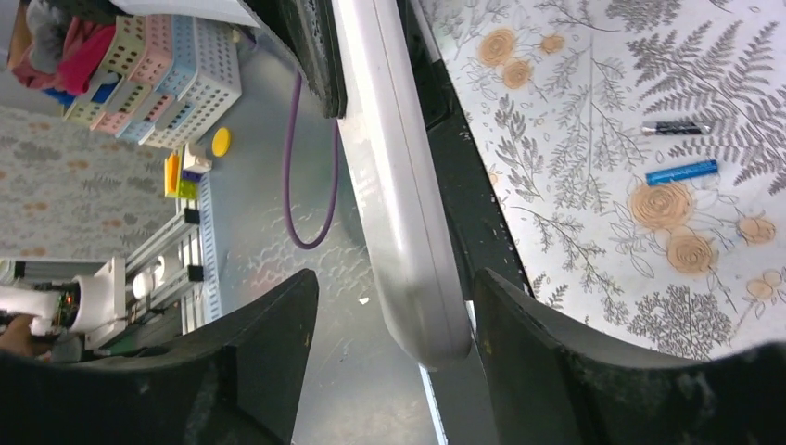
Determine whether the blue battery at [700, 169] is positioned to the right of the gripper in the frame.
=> Yes
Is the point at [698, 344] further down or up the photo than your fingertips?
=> Down
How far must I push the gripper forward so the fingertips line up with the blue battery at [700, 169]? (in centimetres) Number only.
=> 12.8
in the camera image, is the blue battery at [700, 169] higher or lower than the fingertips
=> Higher
